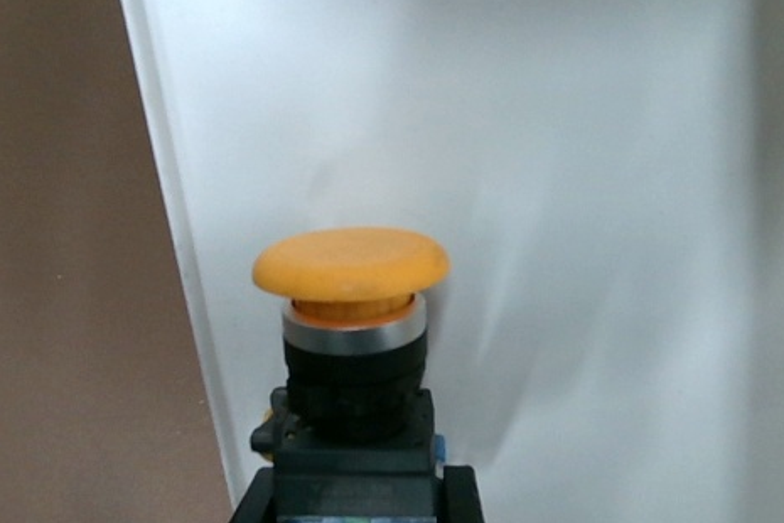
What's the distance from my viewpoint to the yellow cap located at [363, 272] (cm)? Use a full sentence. The camera is separated from the yellow cap located at [363, 272] by 13.9 cm.
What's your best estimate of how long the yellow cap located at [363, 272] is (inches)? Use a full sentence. Measured end to end, the yellow cap located at [363, 272] is approximately 1.7 in.
